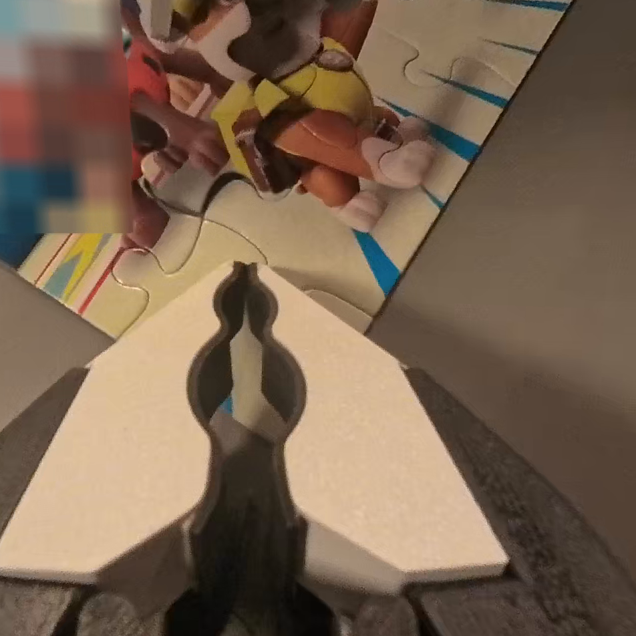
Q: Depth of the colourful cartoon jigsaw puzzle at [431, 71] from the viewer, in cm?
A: 18.0 cm.
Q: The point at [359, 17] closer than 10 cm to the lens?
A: No.
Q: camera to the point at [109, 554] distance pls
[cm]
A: 6.2 cm.
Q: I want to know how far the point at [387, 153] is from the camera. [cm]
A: 17.0 cm.
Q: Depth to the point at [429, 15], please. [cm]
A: 18.7 cm.
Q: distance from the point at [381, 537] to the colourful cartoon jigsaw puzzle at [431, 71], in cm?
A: 15.6 cm.
